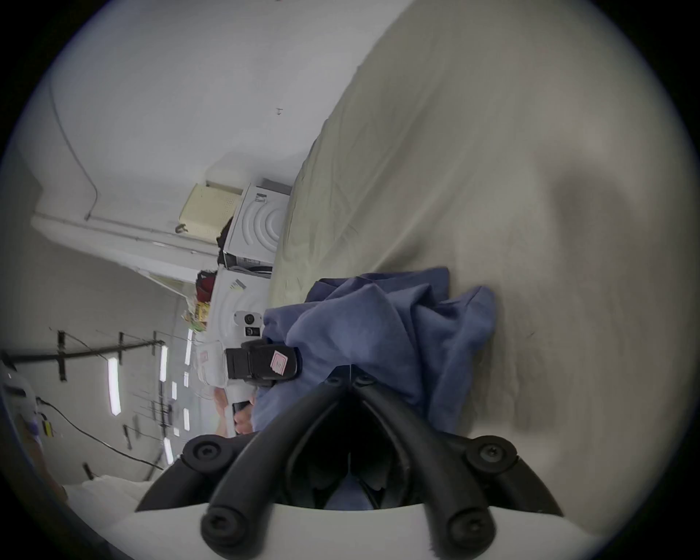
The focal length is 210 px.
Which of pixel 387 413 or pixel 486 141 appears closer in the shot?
pixel 387 413

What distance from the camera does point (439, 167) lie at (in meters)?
0.12

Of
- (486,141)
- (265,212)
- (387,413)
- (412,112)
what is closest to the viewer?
(387,413)

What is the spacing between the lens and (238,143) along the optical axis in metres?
1.04

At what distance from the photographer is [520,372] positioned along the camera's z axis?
6.1 centimetres

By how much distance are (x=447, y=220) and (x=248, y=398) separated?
0.31 m

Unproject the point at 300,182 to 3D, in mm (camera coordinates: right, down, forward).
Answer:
(-241, -469, 909)

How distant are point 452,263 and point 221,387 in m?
0.30

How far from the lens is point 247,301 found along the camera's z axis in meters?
1.12

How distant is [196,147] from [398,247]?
1680mm

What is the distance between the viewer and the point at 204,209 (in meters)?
1.29

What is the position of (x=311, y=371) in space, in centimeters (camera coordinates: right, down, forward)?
(-3.4, 7.8, 16.5)

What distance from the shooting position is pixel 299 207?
0.69 meters

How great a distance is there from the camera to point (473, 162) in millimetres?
96

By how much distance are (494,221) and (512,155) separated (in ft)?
0.13

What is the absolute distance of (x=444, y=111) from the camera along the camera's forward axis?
11.7cm

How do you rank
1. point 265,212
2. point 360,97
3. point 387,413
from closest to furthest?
point 387,413 → point 360,97 → point 265,212

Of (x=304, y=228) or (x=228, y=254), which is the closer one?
(x=304, y=228)

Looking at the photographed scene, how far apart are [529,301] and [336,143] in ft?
1.63

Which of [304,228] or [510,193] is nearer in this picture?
[510,193]

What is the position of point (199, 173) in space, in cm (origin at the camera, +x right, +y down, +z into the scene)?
(-124.5, -87.8, 126.0)

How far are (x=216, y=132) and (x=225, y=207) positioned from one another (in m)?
0.61

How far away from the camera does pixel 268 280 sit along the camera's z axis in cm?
120.6
